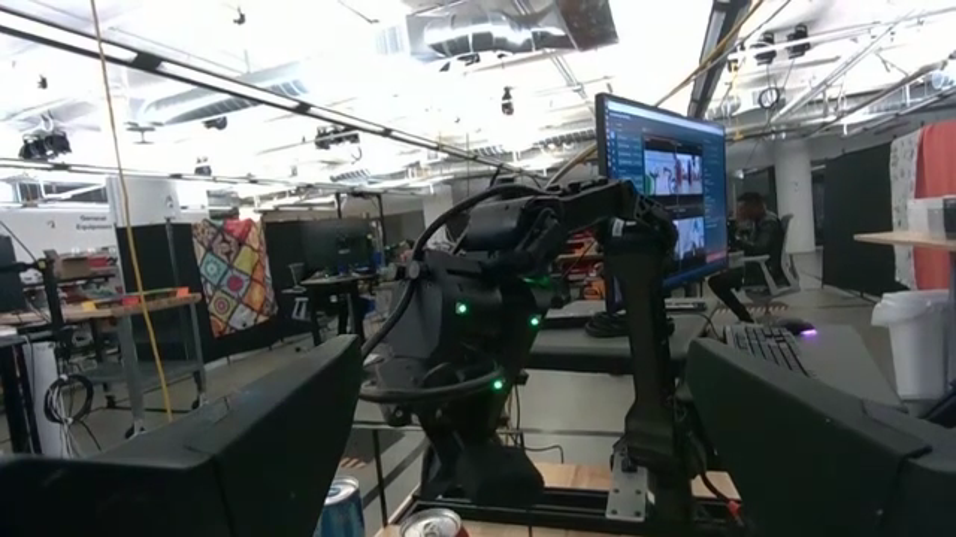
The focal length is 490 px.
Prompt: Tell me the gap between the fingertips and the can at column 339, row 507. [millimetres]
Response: From the fingertips, the distance to the can at column 339, row 507 comes to 425 mm.

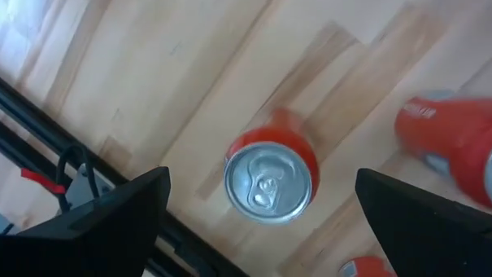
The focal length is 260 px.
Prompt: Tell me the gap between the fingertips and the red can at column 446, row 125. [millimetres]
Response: From the fingertips, the distance to the red can at column 446, row 125 comes to 141 mm.

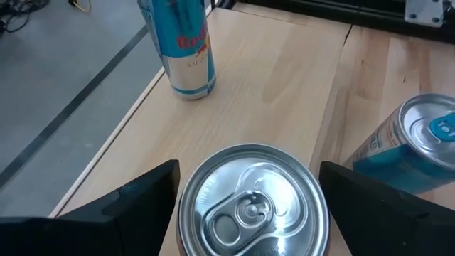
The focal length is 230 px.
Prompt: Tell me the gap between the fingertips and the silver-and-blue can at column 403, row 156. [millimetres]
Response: From the fingertips, the distance to the silver-and-blue can at column 403, row 156 comes to 100 mm.

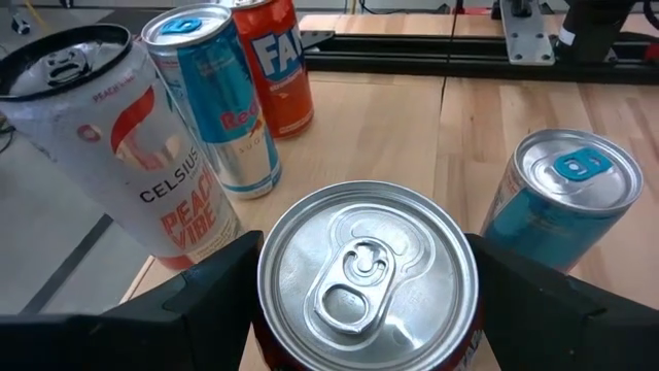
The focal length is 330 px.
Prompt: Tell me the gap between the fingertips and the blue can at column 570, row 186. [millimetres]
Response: From the fingertips, the distance to the blue can at column 570, row 186 comes to 105 mm.

